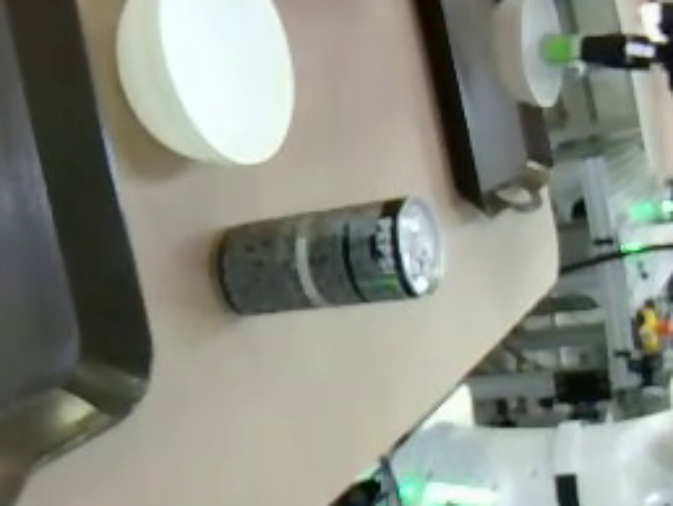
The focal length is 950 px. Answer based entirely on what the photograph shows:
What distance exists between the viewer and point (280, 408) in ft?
1.805

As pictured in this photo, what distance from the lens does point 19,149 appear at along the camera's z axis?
38.2 cm

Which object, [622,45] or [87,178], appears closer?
[87,178]

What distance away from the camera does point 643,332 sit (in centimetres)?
244.0

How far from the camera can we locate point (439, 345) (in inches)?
31.04

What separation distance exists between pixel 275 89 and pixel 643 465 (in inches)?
26.18

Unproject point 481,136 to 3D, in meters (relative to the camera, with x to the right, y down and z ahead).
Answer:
(0.147, -0.115, 0.940)

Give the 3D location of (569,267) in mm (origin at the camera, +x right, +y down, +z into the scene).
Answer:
(623, 36, 2471)

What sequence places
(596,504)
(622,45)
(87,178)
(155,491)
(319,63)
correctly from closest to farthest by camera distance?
(87,178), (155,491), (319,63), (622,45), (596,504)

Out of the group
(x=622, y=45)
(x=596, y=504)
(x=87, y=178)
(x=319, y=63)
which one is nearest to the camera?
(x=87, y=178)

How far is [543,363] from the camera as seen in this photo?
2.580 m

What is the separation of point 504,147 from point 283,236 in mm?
565

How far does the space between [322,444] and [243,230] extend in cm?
16.1

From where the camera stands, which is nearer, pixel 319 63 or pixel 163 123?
pixel 163 123

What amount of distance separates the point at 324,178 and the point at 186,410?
221mm

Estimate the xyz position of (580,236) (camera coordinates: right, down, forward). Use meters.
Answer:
(0.664, -0.046, 2.517)

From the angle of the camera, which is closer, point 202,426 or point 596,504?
point 202,426

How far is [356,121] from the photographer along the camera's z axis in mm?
690

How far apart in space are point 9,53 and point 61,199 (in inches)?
2.66

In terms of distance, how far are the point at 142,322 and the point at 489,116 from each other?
64.2cm

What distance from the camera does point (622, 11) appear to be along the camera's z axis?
239.0 cm

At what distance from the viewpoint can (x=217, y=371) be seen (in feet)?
1.630

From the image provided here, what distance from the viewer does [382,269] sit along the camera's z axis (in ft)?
1.499
